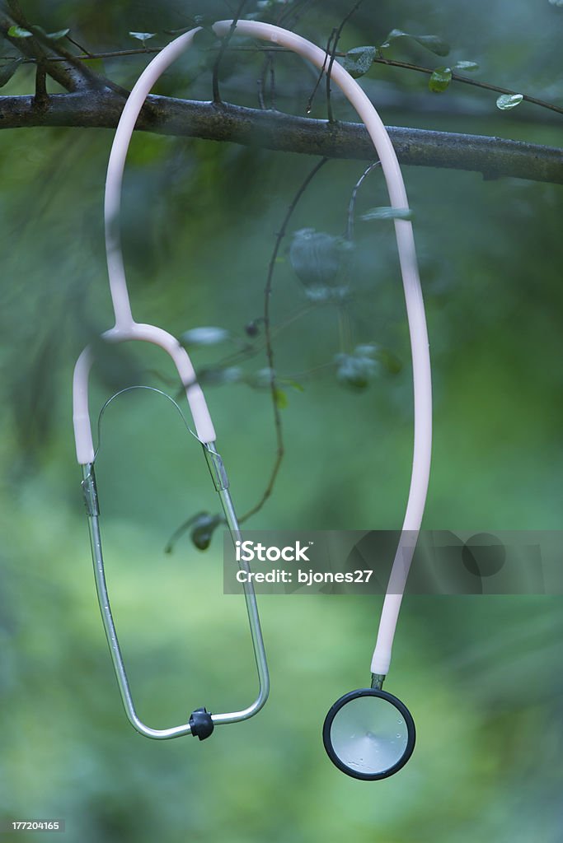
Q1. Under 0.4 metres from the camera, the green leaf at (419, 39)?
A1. no

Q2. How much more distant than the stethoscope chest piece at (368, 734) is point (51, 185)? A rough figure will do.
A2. about 0.20 metres

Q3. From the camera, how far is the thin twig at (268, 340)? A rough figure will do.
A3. about 0.58 metres

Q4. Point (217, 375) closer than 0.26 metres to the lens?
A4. no

